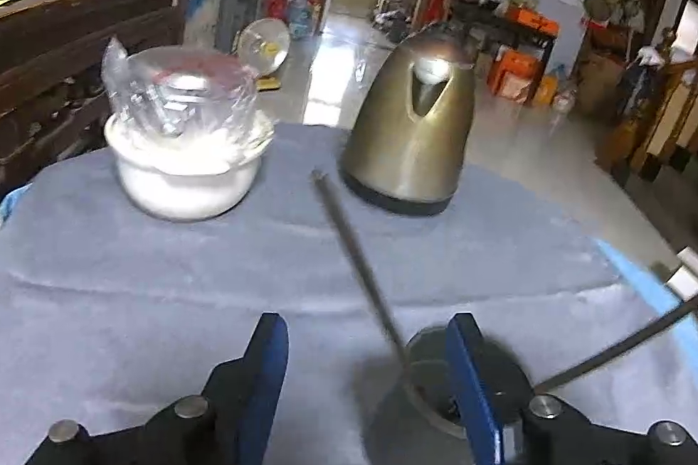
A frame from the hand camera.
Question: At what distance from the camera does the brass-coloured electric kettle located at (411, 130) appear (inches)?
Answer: I'd estimate 19.4 inches.

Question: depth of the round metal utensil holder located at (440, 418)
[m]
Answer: The depth is 0.203 meters.

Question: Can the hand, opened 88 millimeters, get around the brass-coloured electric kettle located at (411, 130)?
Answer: No.

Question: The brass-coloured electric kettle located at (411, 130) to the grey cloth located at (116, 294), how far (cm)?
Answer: About 35.4 centimeters apart.

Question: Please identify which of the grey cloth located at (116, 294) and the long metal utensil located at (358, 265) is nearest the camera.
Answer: The grey cloth, it seems.

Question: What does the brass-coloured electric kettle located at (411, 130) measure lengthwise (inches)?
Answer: around 9.2 inches

